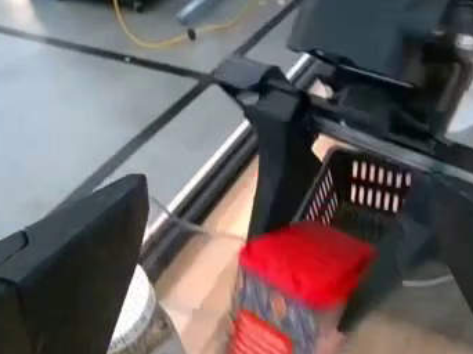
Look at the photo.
1. In the end effector's frame, what displacement reaches the white lid?
(a) 6.3 centimetres to the left; 10.0 centimetres down; 7.0 centimetres forward
(b) 6.3 centimetres to the right; 10.0 centimetres up; 7.0 centimetres forward
(c) 6.3 centimetres to the right; 10.0 centimetres down; 7.0 centimetres forward
(d) 6.3 centimetres to the left; 10.0 centimetres up; 7.0 centimetres forward
a
